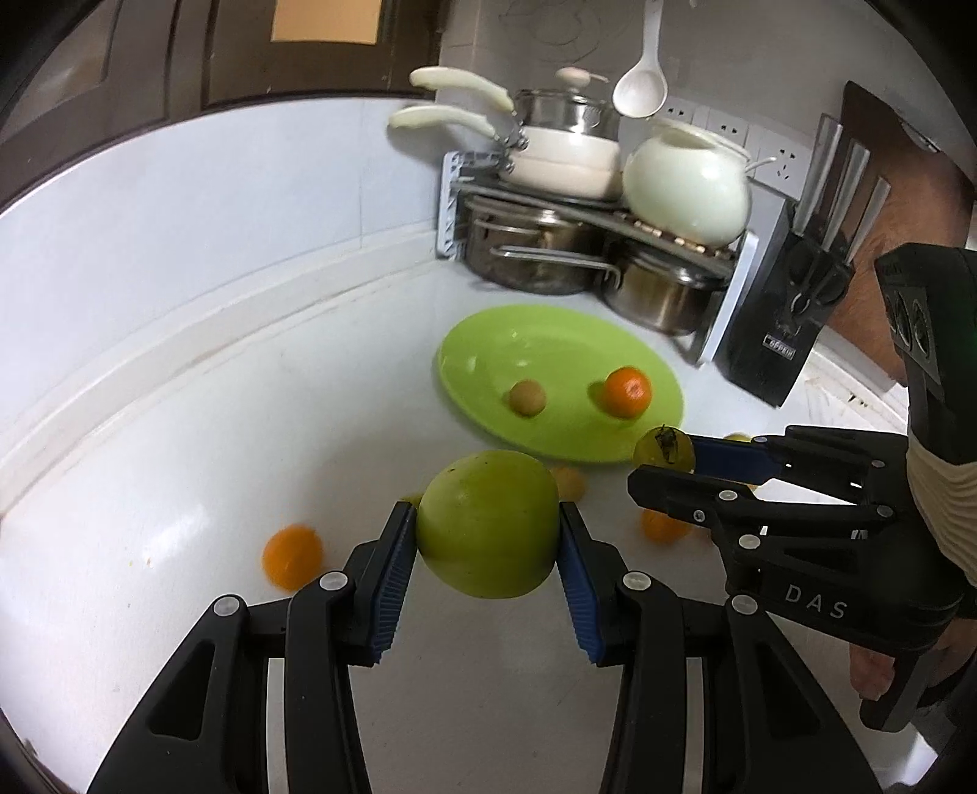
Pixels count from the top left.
If a scanner read the photo column by column starting from the right, which would it reach first: the small tan fruit at pixel <527, 397> or the black knife block at pixel <788, 317>?

the black knife block

If the small tan fruit at pixel <527, 397> were mistakenly moved to exactly where the white jug is, would it shift to the right or left?

right

